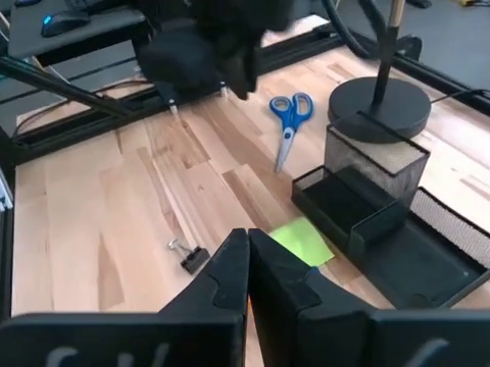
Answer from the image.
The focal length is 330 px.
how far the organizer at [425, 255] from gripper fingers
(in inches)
The fingertips are 13.5 in from the organizer at [425, 255].

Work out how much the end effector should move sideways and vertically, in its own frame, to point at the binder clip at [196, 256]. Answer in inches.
The alignment correction needed for the binder clip at [196, 256] in the gripper frame is 1.5 in to the left and 6.5 in down.

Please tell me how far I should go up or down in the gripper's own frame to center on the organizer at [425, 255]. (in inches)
The up/down offset of the organizer at [425, 255] from the tool axis, in the end effector's frame, is 5.8 in down.

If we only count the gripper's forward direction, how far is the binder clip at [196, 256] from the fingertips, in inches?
Still 9.8 in.

